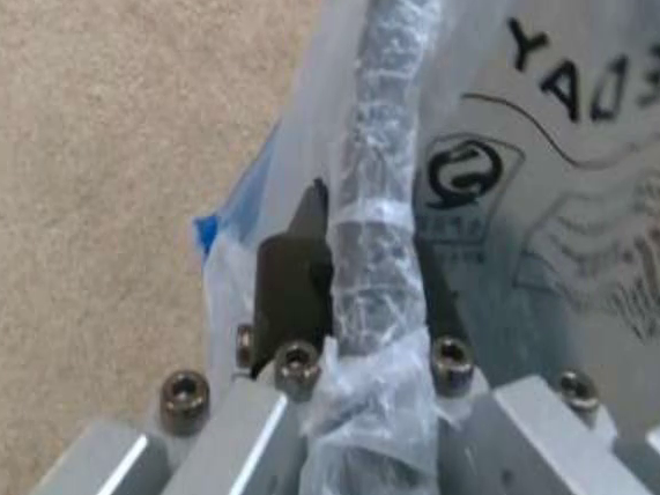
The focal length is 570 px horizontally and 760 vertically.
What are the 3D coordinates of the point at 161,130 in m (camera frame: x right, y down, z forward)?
(-0.100, -0.052, 0.327)

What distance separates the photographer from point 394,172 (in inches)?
4.37

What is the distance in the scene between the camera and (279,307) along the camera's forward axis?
4.69 inches

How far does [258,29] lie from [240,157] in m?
0.069

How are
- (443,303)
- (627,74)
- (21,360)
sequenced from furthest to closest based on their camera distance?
(21,360) > (627,74) > (443,303)

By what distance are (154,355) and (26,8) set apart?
7.00 inches

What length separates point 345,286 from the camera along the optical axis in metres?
0.108

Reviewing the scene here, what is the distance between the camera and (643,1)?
0.572ft

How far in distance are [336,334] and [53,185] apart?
25.5cm

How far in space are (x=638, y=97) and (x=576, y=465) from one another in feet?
0.474

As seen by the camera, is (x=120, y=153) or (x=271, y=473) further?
(x=120, y=153)

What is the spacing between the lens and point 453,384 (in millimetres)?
104

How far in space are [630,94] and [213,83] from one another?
231 mm

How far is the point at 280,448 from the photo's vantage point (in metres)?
0.089

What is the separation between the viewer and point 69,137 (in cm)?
31.3

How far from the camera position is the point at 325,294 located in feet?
0.397

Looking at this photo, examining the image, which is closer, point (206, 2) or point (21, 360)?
point (21, 360)

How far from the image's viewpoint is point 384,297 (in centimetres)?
10.6

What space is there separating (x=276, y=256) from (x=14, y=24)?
280 mm

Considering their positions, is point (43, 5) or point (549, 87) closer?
point (549, 87)

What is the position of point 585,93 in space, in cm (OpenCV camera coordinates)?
(8.4, -3.8, 19.2)

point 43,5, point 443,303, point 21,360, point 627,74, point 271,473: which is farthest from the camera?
point 43,5

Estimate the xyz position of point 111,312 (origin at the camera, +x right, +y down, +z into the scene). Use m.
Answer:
(-0.119, 0.027, 0.300)
